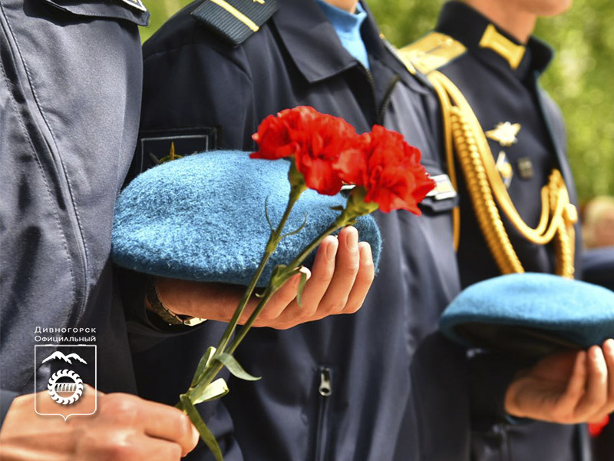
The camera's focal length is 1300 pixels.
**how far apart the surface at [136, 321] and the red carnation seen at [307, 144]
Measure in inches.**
11.8 in

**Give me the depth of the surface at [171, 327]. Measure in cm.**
122.8 cm

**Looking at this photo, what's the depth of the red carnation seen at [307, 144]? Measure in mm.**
1020 mm

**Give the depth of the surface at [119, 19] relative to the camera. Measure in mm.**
1193 mm

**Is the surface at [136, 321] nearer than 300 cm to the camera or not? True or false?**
True

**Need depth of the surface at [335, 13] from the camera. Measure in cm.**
152.8 cm

